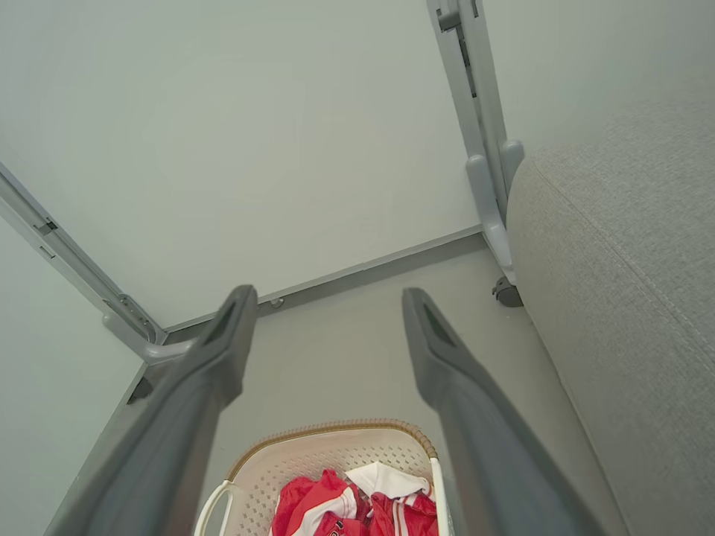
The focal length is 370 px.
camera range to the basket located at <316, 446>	0.508 m
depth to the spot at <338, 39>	0.627 m
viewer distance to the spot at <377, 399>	0.676 m
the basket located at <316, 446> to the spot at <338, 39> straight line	0.660 m
